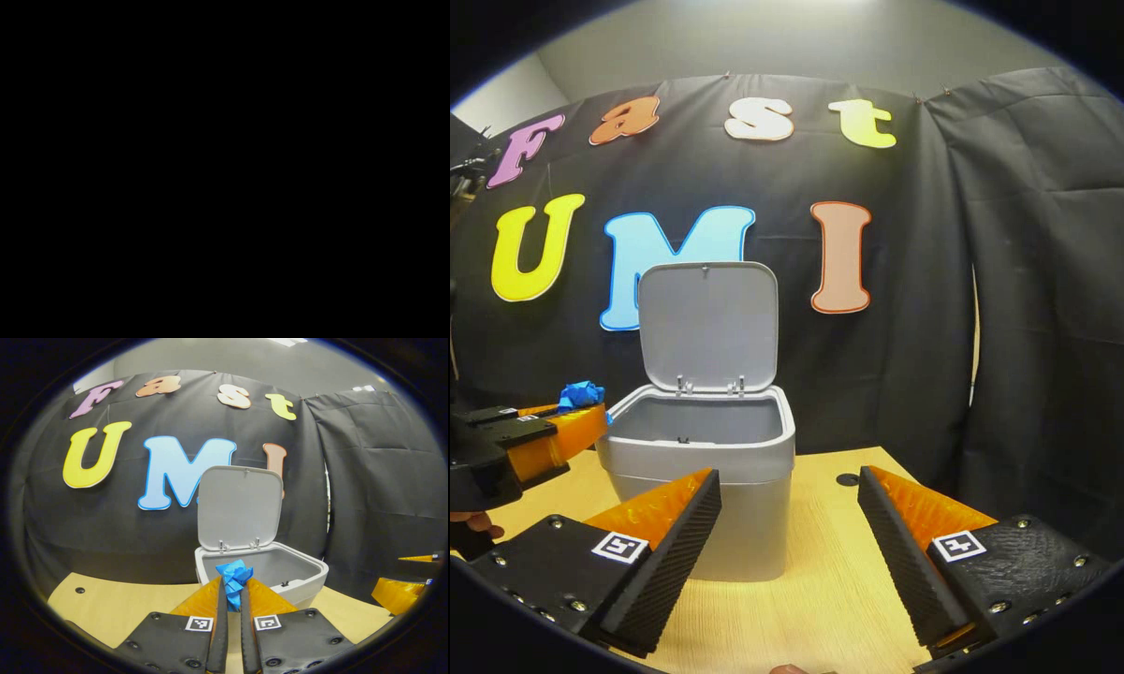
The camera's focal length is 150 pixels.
Question: Find the distance between the blue crumpled paper at (x=234, y=576) and the camera. Answer in inches.
Answer: 5.1

Question: Find the distance between the surface at (x=179, y=546) and the camera. Answer in inches.
Answer: 23.8

Question: Find the distance between the surface at (x=129, y=596) and the camera. Answer in inches.
Answer: 15.4

Question: Find the distance between the surface at (x=232, y=495) and the camera. Answer in inches.
Answer: 13.4

Question: Find the distance between the surface at (x=349, y=500) and the camera. Answer in inches.
Answer: 26.5

Question: Find the distance between the surface at (x=219, y=487) and the camera. Answer in inches.
Answer: 13.0

